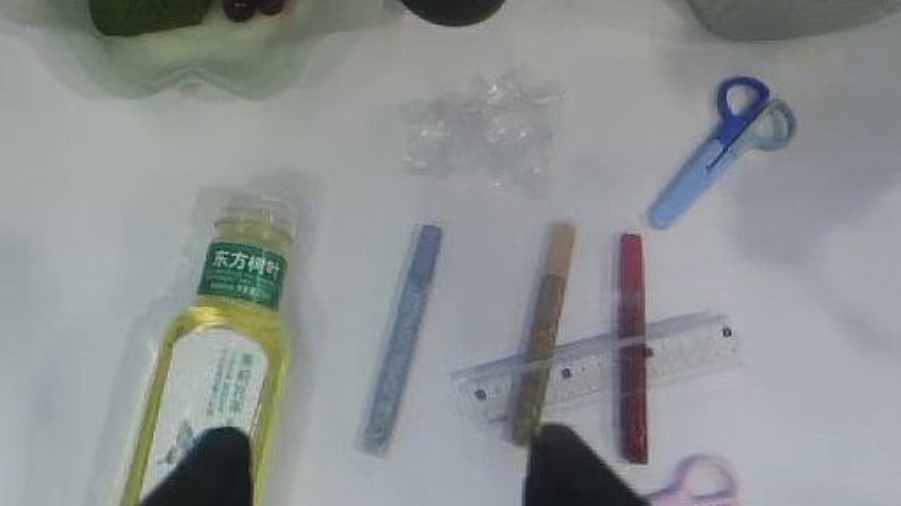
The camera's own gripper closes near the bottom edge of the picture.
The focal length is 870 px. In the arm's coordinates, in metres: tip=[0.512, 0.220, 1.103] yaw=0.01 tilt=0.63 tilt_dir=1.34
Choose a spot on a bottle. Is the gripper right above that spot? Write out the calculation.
Bottle: at (210, 385)
Where the gripper would land: (268, 476)
Offset right in the image ≈ -0.031 m
Offset up in the image ≈ 0.040 m
Image right, in the arm's axes = (cos(yaw), sin(yaw)) = (cos(0.01), sin(0.01)) = (1.000, 0.010)
Image up, in the arm's axes = (-sin(yaw), cos(yaw)) = (-0.010, 1.000)
Move = offset right × image right + offset up × image up = -0.031 × (1.000, 0.010) + 0.040 × (-0.010, 1.000) = (-0.031, 0.040) m
New position = tip + move = (0.512, 0.220) + (-0.031, 0.040) = (0.481, 0.260) m
Length of the move = √((-0.031)² + 0.040²) = 0.051 m
Lined up (within 0.02 m)? 0.051 ≥ 0.02, so no
